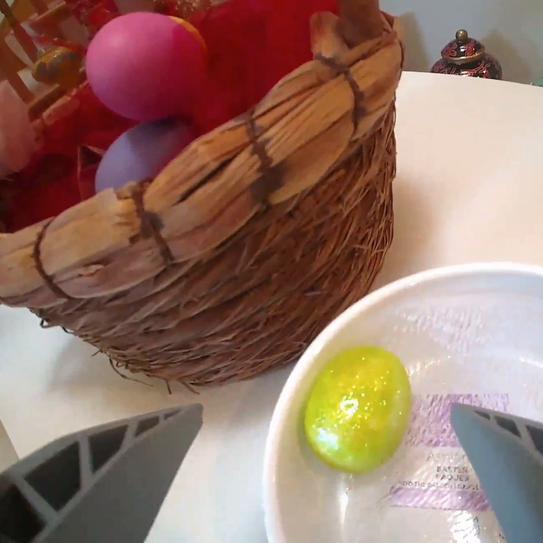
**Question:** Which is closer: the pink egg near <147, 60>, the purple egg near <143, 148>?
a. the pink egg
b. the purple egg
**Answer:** a.

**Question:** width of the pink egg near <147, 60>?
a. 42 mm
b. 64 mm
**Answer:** a.

